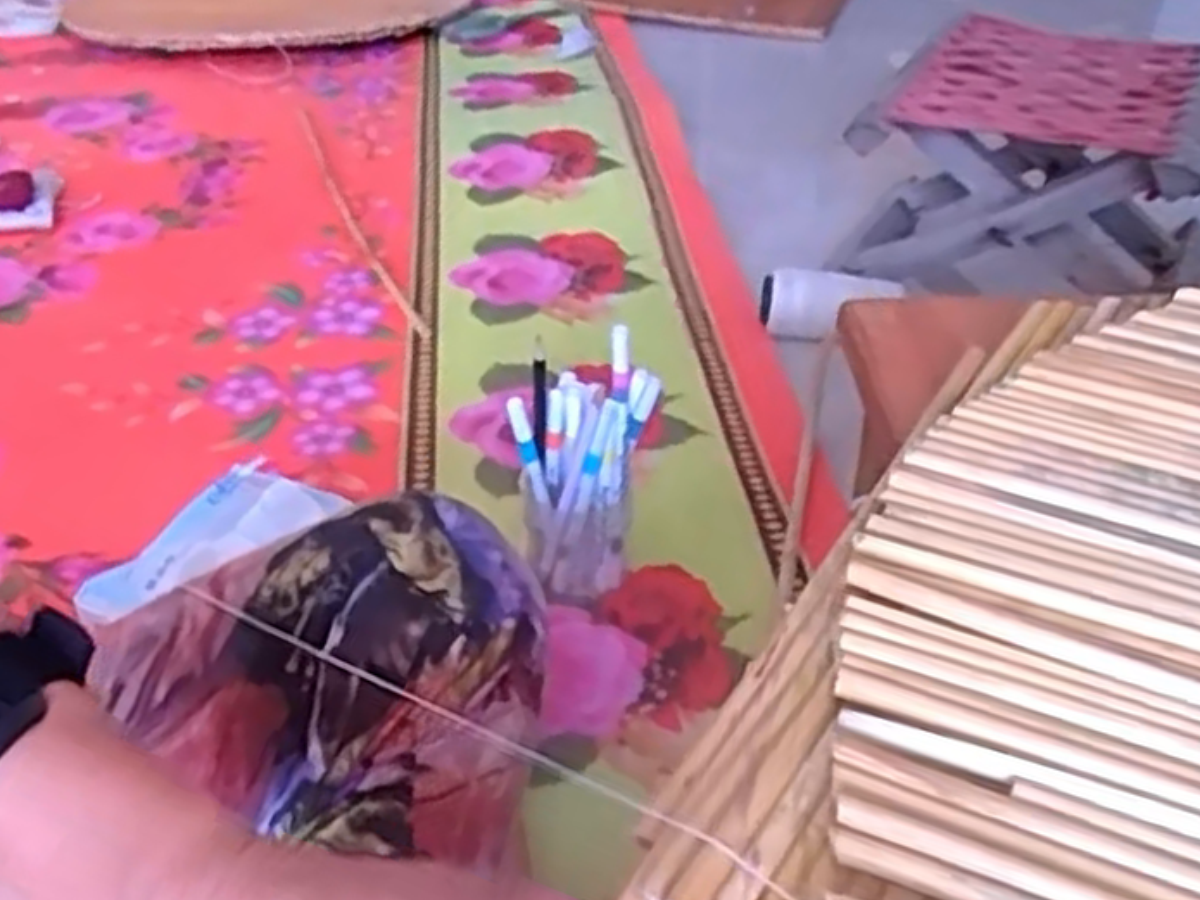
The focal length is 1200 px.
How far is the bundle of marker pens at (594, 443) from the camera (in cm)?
67.9
